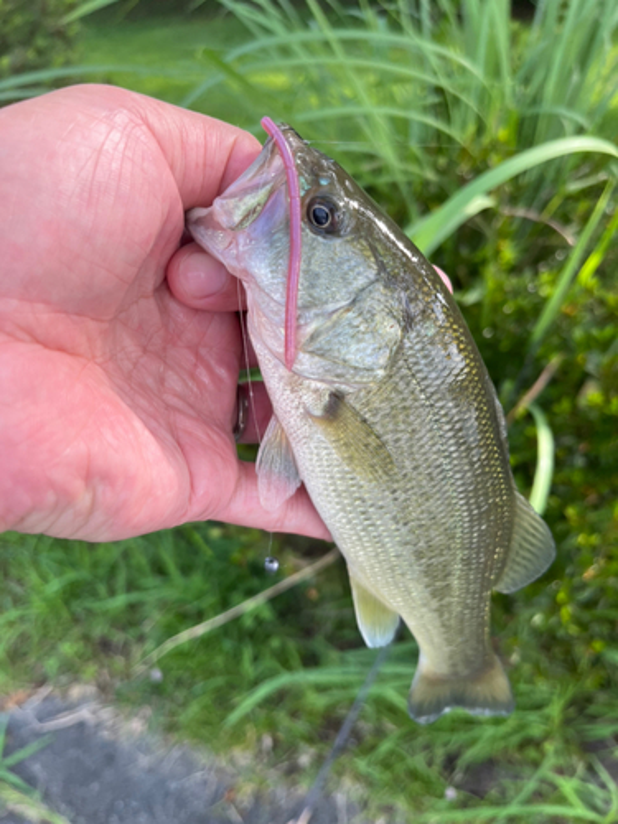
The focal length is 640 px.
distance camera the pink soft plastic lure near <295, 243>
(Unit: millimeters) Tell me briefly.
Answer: The z-distance from the camera to the pink soft plastic lure near <295, 243> is 184 millimeters.
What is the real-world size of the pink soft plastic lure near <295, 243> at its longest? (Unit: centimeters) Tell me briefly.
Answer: End to end, the pink soft plastic lure near <295, 243> spans about 7.1 centimeters.
